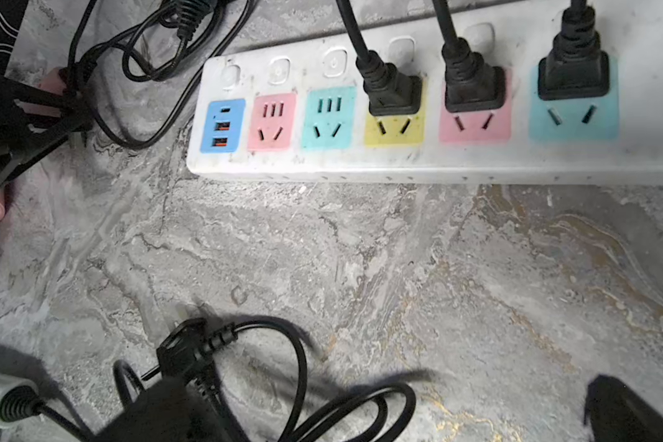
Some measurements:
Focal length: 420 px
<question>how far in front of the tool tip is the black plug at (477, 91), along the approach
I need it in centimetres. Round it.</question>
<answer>Along the gripper's pointing direction, the black plug at (477, 91) lies ahead of the fingertips by 12 cm.</answer>
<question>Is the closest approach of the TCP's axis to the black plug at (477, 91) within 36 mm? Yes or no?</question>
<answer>no</answer>
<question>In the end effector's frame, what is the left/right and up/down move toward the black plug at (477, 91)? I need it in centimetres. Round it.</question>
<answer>The in-plane displacement from the gripper axis to the black plug at (477, 91) amounts to 3 cm right and 3 cm up.</answer>
